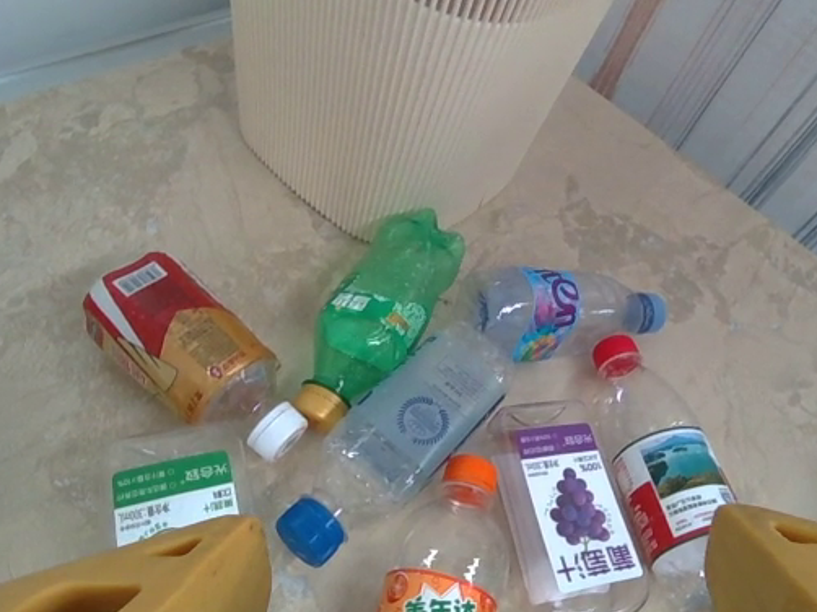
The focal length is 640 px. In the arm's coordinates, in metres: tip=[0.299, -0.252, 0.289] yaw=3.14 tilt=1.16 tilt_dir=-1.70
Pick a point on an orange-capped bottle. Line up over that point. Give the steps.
Orange-capped bottle: pixel (433, 611)
Spot straight below the gripper: below the image
Gap right in the image ≈ 0.042 m
Gap up in the image ≈ 0.042 m
Image right, in the arm's axes = (cos(yaw), sin(yaw)) = (cos(3.14), sin(3.14)) = (-1.000, 0.002)
Image up, in the arm's axes = (-sin(yaw), cos(yaw)) = (-0.002, -1.000)
Move = gap right · image right + gap up · image up = 0.042 · (-1.000, 0.002) + 0.042 · (-0.002, -1.000) = (-0.042, -0.042) m
Target = tip + move = (0.299, -0.252) + (-0.042, -0.042) = (0.257, -0.294) m
Distance to move = √((-0.042)² + (-0.042)²) = 0.059 m
Lined up already (within 0.02 m)? 0.059 ≥ 0.02, so no
